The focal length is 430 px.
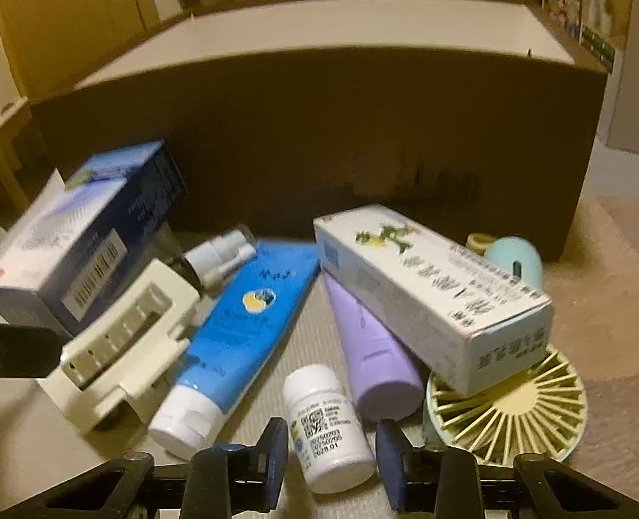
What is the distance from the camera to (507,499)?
0.077 meters

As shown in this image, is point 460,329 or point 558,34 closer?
point 460,329

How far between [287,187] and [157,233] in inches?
3.06

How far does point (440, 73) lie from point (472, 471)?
163 millimetres

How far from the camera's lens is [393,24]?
0.378m

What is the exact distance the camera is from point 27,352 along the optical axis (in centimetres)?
13.7

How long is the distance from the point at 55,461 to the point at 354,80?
0.236 m

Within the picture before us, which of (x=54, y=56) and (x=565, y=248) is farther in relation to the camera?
(x=54, y=56)

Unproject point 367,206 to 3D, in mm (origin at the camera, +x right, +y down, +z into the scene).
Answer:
(26, -29, 237)

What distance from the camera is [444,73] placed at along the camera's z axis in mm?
178

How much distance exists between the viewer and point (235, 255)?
252 mm

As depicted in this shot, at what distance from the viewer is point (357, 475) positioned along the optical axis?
0.483 ft

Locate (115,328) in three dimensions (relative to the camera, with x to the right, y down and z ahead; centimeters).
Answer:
(-9.2, 2.9, 18.2)

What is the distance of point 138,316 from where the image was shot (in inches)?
7.50

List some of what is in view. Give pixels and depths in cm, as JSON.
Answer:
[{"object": "brown box", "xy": [332, 134], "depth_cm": 21.6}, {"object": "purple tube", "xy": [376, 351], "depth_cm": 17.0}, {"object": "blue tube", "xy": [244, 328], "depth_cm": 21.0}, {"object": "yellow fan", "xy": [514, 405], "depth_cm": 13.8}]

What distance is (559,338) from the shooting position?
0.193 m

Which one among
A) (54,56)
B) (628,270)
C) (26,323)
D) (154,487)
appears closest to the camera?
(154,487)

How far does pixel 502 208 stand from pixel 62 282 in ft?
0.714
